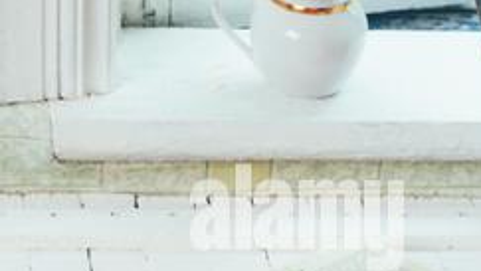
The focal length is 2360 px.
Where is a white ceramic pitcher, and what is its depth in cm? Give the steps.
Position in the image: (301, 38)
Edge pixels: (214, 18), (361, 52)
Span in the image = sqrt((361 - 214)^2 + (52 - 18)^2) = 151 px
True span: about 11.1 cm
Depth = focal length * true span / span in the image = 2360 * 11.1 / 151 = 173.5 cm
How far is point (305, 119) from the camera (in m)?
1.760
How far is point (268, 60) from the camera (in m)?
1.768
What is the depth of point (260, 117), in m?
1.756
